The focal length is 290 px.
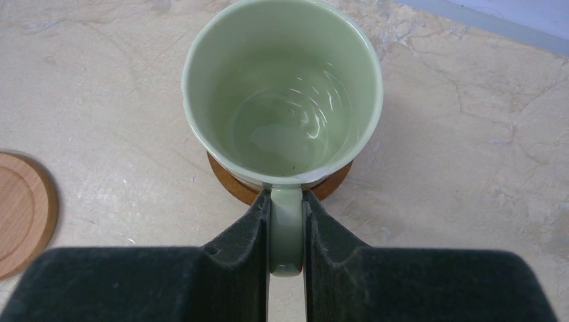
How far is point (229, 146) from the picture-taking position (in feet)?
0.57

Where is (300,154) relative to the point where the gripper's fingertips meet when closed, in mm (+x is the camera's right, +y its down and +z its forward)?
(8, -22, 40)

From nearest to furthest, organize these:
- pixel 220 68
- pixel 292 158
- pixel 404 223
pixel 220 68 → pixel 292 158 → pixel 404 223

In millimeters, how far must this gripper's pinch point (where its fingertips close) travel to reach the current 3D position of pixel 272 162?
43

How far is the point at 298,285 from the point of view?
20.6 cm

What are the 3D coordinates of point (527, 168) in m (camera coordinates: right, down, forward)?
(0.188, 0.002, 0.228)

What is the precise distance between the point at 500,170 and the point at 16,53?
38.6cm

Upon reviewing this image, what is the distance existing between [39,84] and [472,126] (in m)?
0.34

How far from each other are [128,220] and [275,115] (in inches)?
5.09

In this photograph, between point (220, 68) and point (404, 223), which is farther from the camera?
point (404, 223)

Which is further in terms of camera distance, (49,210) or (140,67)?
(140,67)

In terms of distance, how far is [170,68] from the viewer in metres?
0.23

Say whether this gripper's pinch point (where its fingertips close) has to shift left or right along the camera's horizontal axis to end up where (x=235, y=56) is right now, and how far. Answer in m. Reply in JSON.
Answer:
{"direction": "left", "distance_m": 0.026}

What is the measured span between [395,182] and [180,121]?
0.556 feet

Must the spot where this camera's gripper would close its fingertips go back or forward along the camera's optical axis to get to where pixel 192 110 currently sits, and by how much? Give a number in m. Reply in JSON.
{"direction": "back", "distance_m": 0.027}

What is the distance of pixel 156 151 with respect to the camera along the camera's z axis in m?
0.21

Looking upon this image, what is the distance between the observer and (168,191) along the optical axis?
8.32 inches

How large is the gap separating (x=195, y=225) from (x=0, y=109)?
0.560 ft

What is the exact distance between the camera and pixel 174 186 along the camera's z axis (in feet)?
0.69

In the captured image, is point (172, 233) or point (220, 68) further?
point (172, 233)

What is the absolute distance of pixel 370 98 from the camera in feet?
0.43

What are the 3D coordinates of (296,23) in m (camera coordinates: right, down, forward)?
(0.003, -0.069, 0.140)

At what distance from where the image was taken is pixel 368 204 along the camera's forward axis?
217 millimetres

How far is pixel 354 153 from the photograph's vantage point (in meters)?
0.12

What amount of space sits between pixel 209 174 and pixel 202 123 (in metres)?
0.09

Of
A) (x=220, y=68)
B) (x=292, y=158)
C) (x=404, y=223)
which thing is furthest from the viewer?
(x=404, y=223)

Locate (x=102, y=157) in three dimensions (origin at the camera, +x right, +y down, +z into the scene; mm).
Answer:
(-138, -6, 213)
